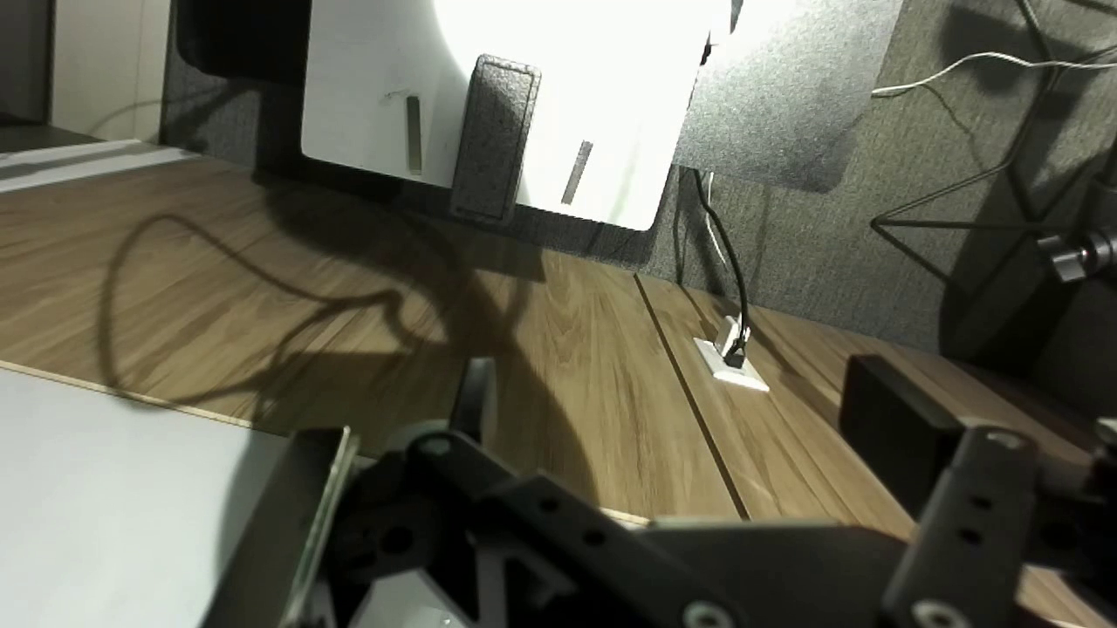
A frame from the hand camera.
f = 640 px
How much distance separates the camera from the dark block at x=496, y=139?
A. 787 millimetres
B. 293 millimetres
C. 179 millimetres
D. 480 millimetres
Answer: D
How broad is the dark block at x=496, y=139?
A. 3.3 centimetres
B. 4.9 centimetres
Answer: B
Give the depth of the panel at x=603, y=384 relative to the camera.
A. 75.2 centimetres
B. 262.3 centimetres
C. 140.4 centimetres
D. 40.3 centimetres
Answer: A
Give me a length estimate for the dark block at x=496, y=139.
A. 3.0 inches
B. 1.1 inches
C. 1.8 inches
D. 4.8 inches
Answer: D
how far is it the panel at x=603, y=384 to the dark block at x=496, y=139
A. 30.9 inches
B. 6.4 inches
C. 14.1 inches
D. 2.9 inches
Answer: C
